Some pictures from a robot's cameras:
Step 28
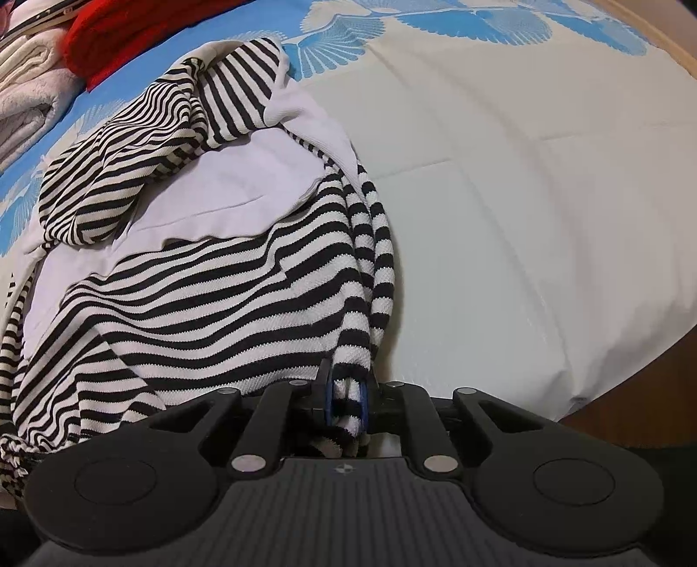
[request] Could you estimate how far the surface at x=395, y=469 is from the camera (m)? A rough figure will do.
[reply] 0.06
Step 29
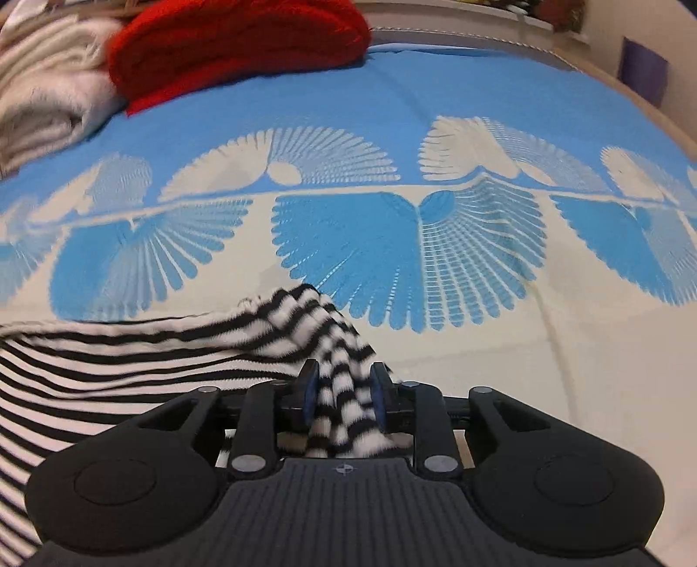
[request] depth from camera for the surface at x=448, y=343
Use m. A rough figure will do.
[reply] 0.20
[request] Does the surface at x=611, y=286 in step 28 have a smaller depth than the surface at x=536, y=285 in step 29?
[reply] Yes
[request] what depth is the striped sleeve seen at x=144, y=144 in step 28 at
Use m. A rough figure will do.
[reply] 0.23
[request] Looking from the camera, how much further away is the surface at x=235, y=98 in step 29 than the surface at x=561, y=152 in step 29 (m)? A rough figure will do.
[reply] 0.15
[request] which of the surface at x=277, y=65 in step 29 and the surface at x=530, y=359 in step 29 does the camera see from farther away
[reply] surface at x=277, y=65 in step 29
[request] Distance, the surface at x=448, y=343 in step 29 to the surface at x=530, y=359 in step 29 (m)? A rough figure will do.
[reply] 0.06
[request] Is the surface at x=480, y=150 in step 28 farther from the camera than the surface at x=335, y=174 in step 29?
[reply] No
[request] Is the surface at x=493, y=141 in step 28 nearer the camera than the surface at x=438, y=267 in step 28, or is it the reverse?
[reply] surface at x=438, y=267 in step 28
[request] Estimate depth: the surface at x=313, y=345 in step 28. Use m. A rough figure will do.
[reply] 0.14
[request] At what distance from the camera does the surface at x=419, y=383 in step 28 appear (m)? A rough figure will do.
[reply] 0.16
